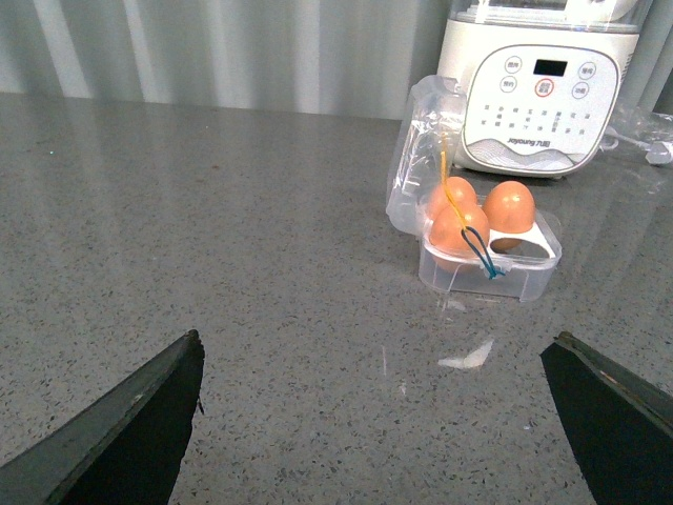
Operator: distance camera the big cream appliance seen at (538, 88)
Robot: 44.4 centimeters
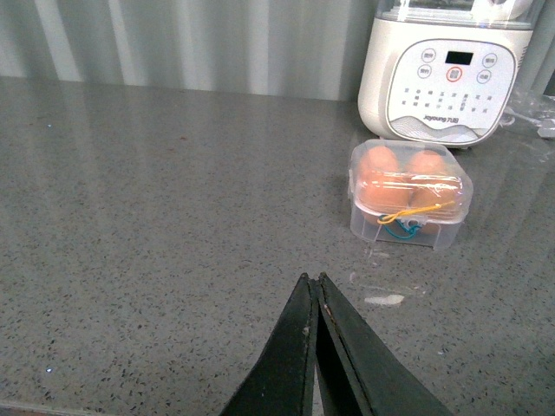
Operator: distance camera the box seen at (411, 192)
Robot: 29.6 centimeters
